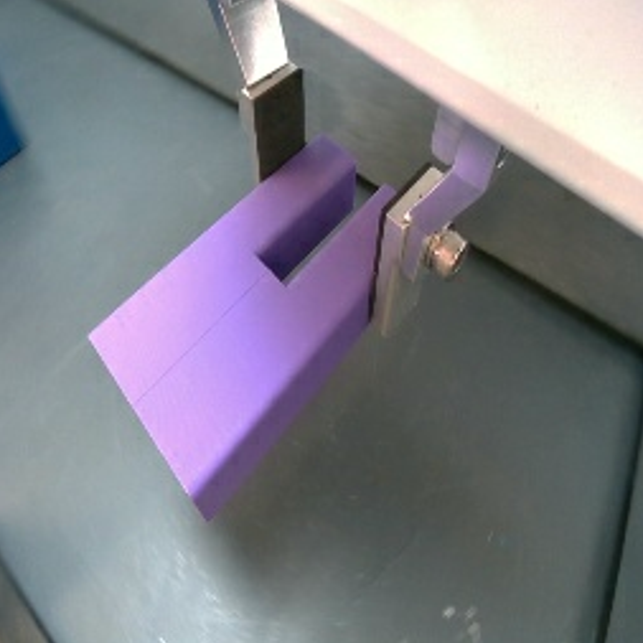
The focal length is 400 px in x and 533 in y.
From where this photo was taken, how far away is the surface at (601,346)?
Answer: 225 millimeters.
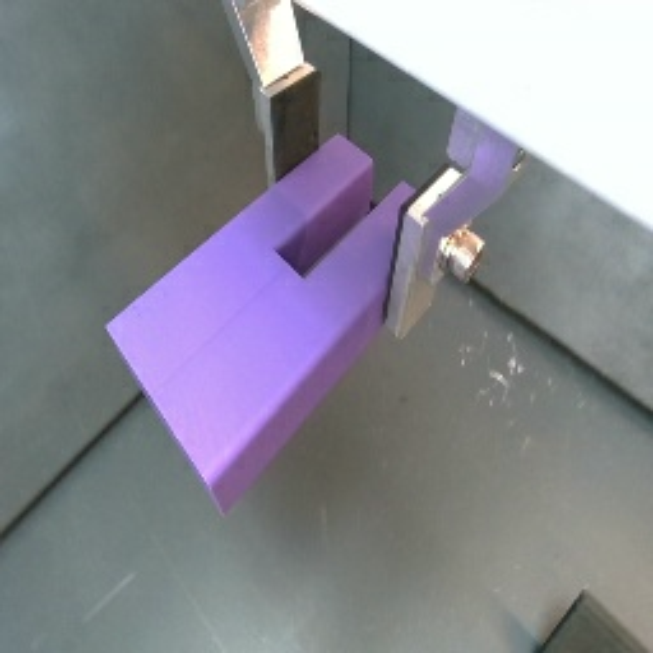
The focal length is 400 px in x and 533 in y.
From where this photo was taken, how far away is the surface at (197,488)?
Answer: 248 millimeters.
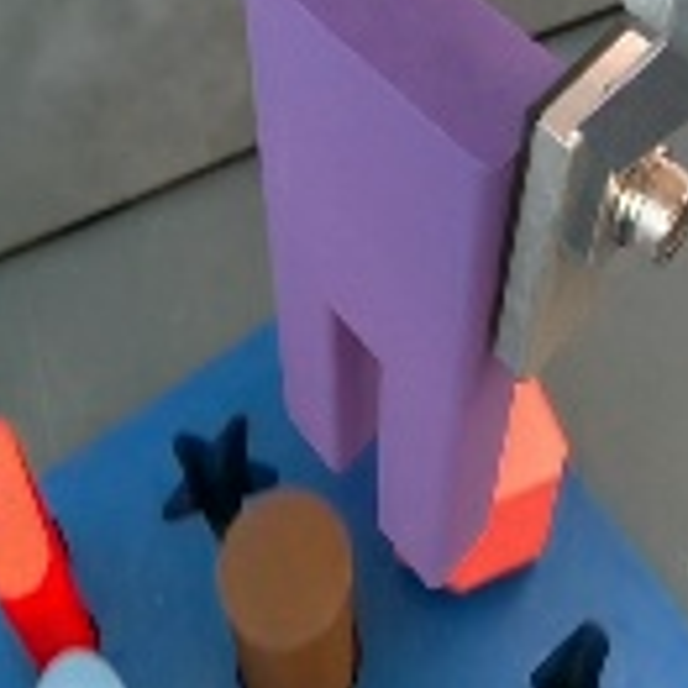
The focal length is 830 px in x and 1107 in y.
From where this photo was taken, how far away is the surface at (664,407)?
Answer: 393 millimeters.
